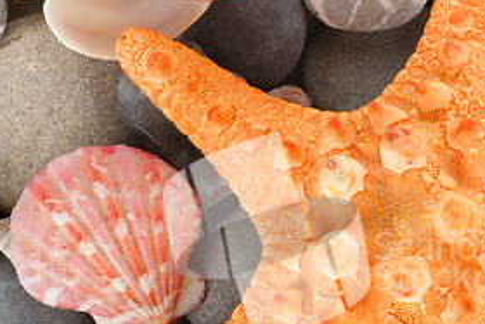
**Question:** How far apart, point to point, are the orange starfish at (423, 241) and the white and pink scallop shell at (109, 239)? A rough figure will do. Spell it out.
**Answer:** Seven centimetres.

**Question:** Camera-to-orange starfish range? A rough figure will do. Spell it out.
**Answer:** Twenty-six centimetres.

**Question:** Between the surface at (364, 80) and the surface at (307, 257), how far is it? A rough figure will do. Spell it out.
**Answer:** Six centimetres.

**Question:** What's the range from the camera to the white and pink scallop shell at (109, 239)? A rough figure will do. Spell it out.
**Answer:** Twenty-nine centimetres.

**Question:** Tell me how far into the scene the surface at (179, 255) sits, measured from the camera. A rough figure will do. Spell it out.
**Answer:** Twenty-nine centimetres.

**Question:** Distance from the surface at (109, 141) to the surface at (179, 255)? A rough figure will do. Spell it out.
**Answer:** Three centimetres.

**Question:** what depth is the surface at (307, 257) at
A rough figure will do. Spell it out.
**Answer:** Twenty-six centimetres.

